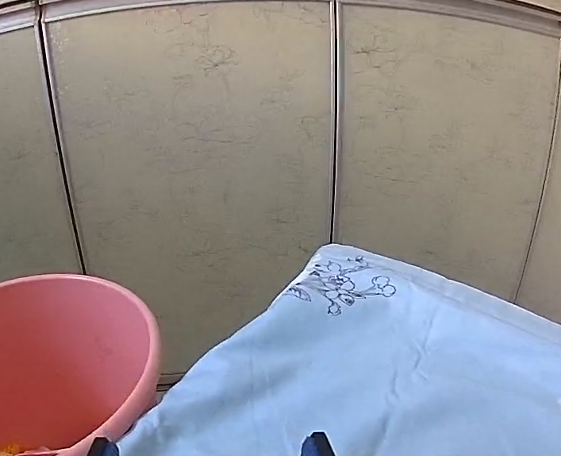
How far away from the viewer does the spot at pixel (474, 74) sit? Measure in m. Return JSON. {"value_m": 0.686}
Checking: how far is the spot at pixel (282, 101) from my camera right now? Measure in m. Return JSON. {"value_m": 0.672}
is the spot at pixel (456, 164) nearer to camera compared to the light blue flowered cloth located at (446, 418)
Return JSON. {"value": false}
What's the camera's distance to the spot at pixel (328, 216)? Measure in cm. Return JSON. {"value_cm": 75.8}
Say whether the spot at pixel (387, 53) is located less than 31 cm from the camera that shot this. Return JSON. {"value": false}
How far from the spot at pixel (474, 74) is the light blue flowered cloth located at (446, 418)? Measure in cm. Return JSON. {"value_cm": 58.5}
